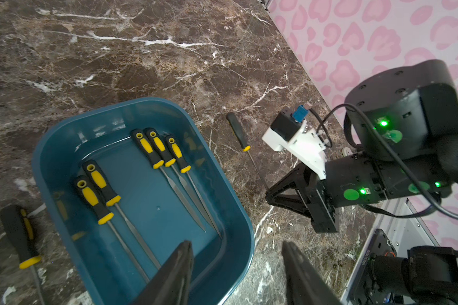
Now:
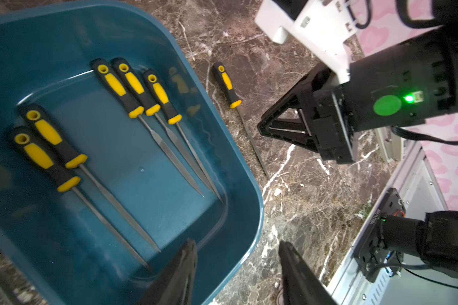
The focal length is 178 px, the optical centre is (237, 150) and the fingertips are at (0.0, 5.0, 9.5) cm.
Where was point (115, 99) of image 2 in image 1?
[144, 155]
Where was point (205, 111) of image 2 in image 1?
[209, 162]
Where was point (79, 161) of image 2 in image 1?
[115, 200]
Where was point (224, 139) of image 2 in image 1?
[223, 184]
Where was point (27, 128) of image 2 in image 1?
[85, 176]
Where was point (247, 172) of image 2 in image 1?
[241, 210]
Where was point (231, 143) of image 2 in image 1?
[229, 187]
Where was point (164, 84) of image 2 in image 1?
[180, 144]
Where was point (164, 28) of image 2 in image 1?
[182, 109]
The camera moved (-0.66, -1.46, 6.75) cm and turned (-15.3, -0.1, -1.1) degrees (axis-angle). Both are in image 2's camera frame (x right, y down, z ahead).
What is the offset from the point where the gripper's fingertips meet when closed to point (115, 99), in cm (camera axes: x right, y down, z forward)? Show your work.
Same point in image 1: (144, 155)
Lens distortion: small
With the camera's turn undone = (144, 155) rotated by (15.3, 0.1, 1.1) degrees = (142, 105)
Shift in x = 142 - 115 = 27 px
Pixels from centre = 142 - 237 = -95 px
Depth = (focal length × move right - pixels from centre × move ahead) / shift = (178 × (-0.66) - (-95) × 6.75) / 27 = (-117.48 - (-641.25)) / 27 = 523.77 / 27 = 19.4 cm
Right of the camera ≈ -13.3 cm
Down from the camera ≈ -5.2 cm
From the fingertips = (right, down, depth) - fingertips = (-13.3, -5.2, 19.4) - (0.0, 5.0, 9.5) = (-13.3, -10.2, 9.9) cm
Between the fingers? no
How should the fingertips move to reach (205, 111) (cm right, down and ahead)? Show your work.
Same point in image 1: (209, 162)
Lens distortion: small
With the camera's turn undone = (209, 162) rotated by (15.3, 0.1, 1.1) degrees = (209, 113)
Shift in x = 209 - 205 = 4 px, too small to triangulate
Depth by eye ≈ 18.2 cm
Right of the camera ≈ -3.2 cm
Down from the camera ≈ -3.7 cm
From the fingertips = (right, down, depth) - fingertips = (-3.2, -3.7, 18.2) - (0.0, 5.0, 9.5) = (-3.2, -8.7, 8.7) cm
Between the fingers? no
